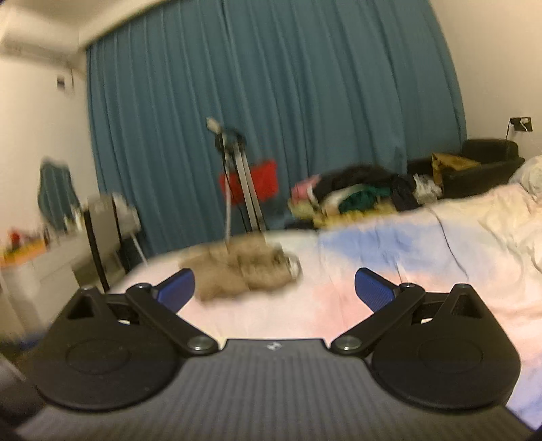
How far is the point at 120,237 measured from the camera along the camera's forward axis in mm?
1396

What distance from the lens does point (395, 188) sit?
1.27m

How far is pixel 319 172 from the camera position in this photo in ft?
5.35

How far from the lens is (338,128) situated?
1.55 metres

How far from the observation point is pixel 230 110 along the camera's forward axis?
157.6cm

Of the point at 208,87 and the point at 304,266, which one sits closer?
the point at 304,266

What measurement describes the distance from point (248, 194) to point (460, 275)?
1.02 m

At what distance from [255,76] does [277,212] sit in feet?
3.09

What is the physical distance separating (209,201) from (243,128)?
550mm

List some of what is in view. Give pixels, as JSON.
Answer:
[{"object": "black armchair", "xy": [484, 166]}]

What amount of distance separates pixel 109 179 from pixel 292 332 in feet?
6.46

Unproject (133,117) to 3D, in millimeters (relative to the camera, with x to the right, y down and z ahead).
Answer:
(-1069, -743, 1579)

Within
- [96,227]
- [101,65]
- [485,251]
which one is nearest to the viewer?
[485,251]

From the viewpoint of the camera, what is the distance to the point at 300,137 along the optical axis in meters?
1.58

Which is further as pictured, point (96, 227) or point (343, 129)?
point (343, 129)

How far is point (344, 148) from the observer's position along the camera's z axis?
1.58 m

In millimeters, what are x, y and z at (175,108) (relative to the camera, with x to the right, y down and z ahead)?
(-707, -758, 1565)

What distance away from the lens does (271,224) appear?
160.7 cm
